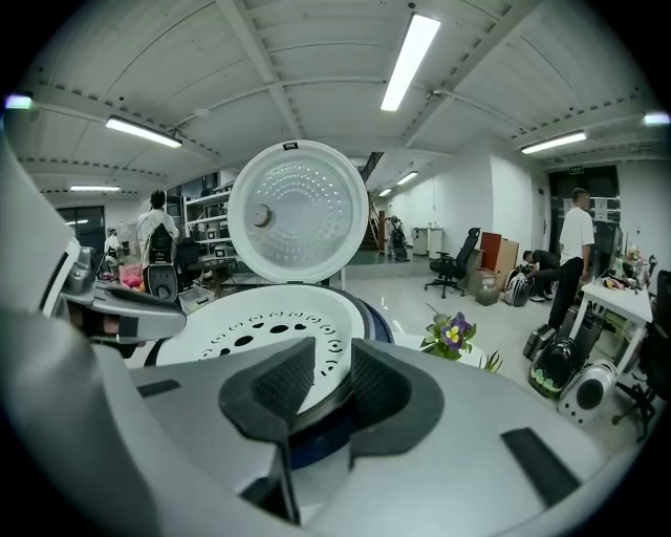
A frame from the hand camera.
Q1. So is the spot at (252,146) further from the camera than 1.7 m, would you say?
Options: No | Yes
A1. Yes

Q2. Tell which is farther away: the spot at (232,175) or the spot at (249,277).
Options: the spot at (232,175) | the spot at (249,277)
A2. the spot at (232,175)

Q3. Depth of the spot at (429,248) from the viewer?
Options: 1.9 m | 3.5 m
A3. 3.5 m

Q4. What's the camera's distance to the spot at (455,207)?
Options: 0.7 m | 2.8 m | 0.4 m | 1.4 m
A4. 2.8 m

Q5. How far does the spot at (243,162) lie from the point of view of this shot?
Options: 5.2 m | 2.7 m | 10.2 m
A5. 2.7 m

Q6. Please verify whether the lens is less than 0.1 m from the spot at (379,353).
Options: Yes | No
A6. Yes

Q7. Find the distance between the spot at (455,207) and the spot at (252,146).
Options: 7.7 m | 4.4 m
A7. 4.4 m

Q8. What's the as-the-crow-flies distance from the spot at (249,277) to the spot at (232,175)?
Options: 6.5 m | 3.3 m | 13.1 m
A8. 3.3 m

